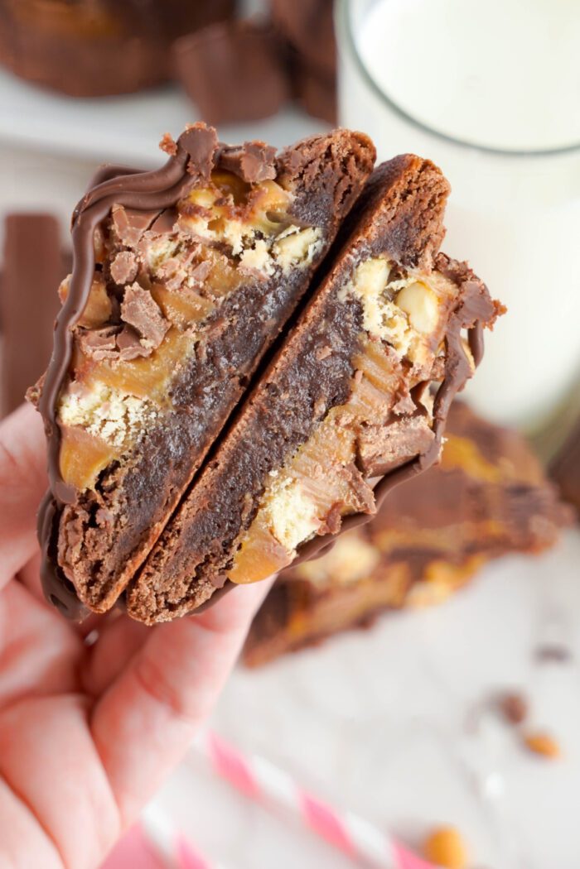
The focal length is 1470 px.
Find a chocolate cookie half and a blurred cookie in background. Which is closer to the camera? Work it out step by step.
Chocolate cookie half: at (171, 332), depth ≈ 21.6 cm
Blurred cookie in background: at (418, 540), depth ≈ 32.4 cm
Compare the depths: 21.6 < 32.4
Answer: chocolate cookie half
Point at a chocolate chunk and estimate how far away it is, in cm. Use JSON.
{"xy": [232, 71], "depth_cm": 34.5}
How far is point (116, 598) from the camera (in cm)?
22.2
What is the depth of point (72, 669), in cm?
29.5
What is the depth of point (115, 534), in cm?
21.9
